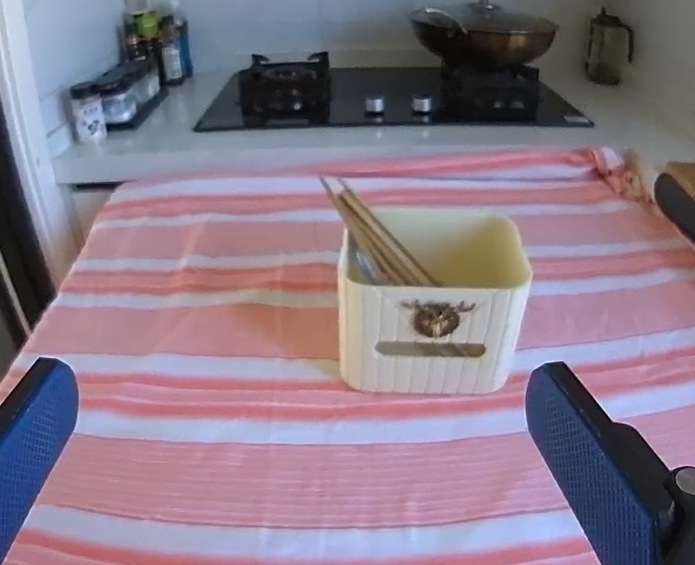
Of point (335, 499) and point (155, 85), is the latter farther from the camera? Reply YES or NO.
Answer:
YES
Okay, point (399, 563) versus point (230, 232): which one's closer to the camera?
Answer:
point (399, 563)
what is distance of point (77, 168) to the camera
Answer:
around 83.8 centimetres
